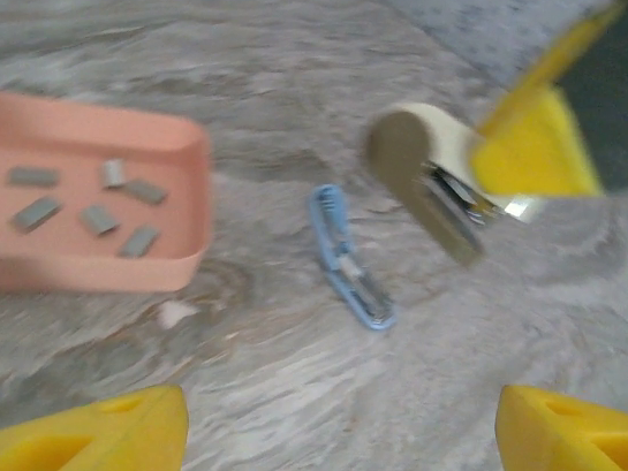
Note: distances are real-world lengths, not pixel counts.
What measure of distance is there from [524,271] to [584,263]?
0.283 ft

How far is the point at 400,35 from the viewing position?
67.0cm

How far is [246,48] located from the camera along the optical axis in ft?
1.688

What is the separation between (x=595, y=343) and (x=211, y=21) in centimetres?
52.2

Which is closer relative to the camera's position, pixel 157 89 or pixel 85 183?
pixel 85 183

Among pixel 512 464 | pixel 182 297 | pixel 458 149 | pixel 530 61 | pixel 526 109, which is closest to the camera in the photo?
pixel 512 464

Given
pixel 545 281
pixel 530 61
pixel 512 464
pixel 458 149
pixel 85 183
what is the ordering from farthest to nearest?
1. pixel 530 61
2. pixel 545 281
3. pixel 85 183
4. pixel 458 149
5. pixel 512 464

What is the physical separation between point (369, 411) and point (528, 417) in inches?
8.52

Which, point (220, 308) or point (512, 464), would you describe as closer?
point (512, 464)

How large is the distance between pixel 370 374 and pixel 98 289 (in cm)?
17.7

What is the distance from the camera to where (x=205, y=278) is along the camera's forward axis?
30.8 centimetres

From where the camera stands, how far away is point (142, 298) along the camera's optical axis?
0.286 metres

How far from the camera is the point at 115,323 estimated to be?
0.888 feet

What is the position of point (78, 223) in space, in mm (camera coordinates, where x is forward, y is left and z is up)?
(305, 155, 8)

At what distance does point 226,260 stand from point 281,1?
453 millimetres

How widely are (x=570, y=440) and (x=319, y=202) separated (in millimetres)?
264

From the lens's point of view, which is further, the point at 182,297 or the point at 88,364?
the point at 182,297

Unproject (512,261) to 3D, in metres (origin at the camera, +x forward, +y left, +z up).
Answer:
(0.409, -0.184, -0.025)

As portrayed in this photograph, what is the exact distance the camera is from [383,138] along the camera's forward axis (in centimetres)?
16.2

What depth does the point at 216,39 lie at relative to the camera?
0.509m

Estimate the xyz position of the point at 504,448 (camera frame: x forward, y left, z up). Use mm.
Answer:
(88, -38, -43)

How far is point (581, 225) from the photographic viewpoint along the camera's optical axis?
484 mm

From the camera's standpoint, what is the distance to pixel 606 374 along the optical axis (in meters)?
0.353
